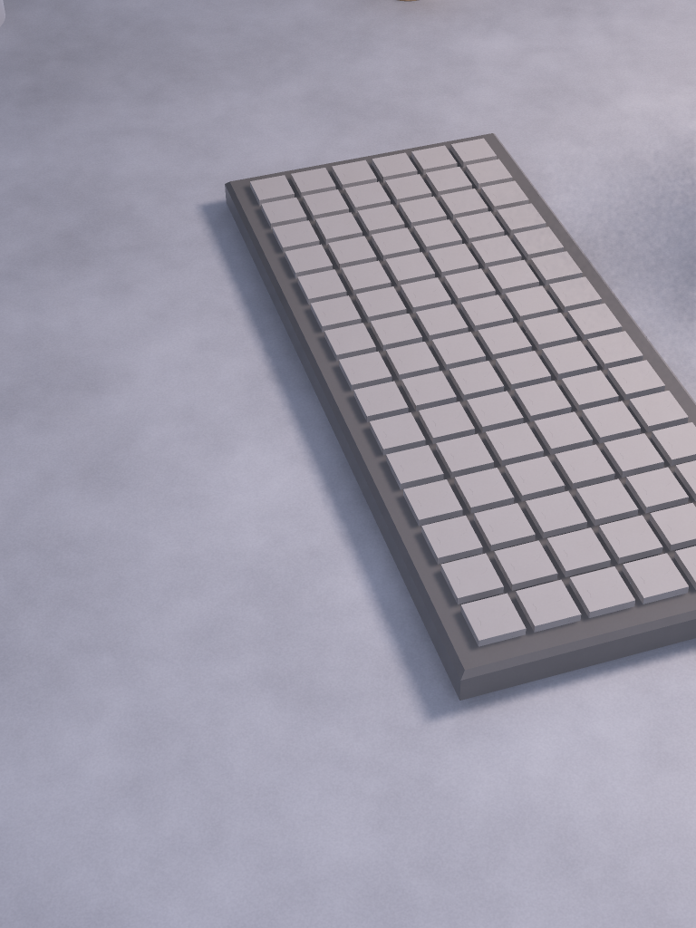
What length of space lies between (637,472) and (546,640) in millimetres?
86

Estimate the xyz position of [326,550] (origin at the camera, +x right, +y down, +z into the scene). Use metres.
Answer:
(-0.007, 0.030, 0.543)

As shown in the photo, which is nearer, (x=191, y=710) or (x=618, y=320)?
(x=191, y=710)

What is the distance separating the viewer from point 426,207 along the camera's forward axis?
2.199ft

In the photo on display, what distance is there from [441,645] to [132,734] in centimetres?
10.2

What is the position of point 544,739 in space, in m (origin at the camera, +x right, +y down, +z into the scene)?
(0.061, 0.085, 0.481)

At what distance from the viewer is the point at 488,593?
0.505 m

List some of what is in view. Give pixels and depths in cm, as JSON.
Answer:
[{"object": "keyboard", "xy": [487, 406], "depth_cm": 57.2}]

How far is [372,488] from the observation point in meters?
0.547

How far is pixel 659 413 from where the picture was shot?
567 millimetres

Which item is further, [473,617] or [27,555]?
[27,555]

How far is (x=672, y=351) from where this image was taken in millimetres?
621

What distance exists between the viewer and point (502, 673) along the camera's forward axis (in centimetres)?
48.8

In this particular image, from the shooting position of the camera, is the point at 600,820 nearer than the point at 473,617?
Yes

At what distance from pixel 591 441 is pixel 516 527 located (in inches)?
2.12

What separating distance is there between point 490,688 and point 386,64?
16.30 inches

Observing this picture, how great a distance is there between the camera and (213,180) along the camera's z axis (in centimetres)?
72.0

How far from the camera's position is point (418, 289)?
2.055 feet
